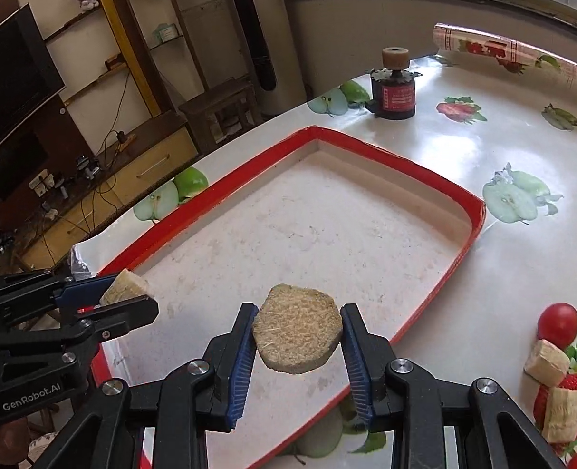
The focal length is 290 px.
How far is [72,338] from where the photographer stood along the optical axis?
0.340 feet

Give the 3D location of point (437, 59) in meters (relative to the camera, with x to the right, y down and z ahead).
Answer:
(0.288, -0.342, 0.442)

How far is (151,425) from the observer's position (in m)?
0.061

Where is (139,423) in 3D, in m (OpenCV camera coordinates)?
(-0.041, 0.051, 0.060)

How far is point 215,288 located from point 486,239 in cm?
22.6

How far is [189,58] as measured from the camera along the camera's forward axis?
164.6cm

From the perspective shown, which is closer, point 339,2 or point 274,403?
point 274,403

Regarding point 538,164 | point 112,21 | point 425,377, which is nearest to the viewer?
point 425,377

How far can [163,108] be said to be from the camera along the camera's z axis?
177.9cm

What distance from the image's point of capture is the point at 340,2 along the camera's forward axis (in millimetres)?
1312

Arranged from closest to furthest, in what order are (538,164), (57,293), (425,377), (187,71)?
(425,377) → (57,293) → (538,164) → (187,71)

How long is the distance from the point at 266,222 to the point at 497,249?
0.659ft

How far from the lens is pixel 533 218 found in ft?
0.642

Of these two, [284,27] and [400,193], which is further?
[284,27]

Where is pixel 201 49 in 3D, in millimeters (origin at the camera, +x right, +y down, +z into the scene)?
(-610, -1276, 1664)

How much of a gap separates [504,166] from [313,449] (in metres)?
0.313

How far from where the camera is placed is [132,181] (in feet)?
5.072

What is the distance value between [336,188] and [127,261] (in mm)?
208

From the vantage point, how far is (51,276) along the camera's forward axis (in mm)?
155

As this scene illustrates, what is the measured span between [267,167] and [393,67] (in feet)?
0.642

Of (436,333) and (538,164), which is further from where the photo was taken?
(538,164)

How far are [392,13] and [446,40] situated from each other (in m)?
1.127

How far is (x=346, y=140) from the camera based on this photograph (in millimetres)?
282
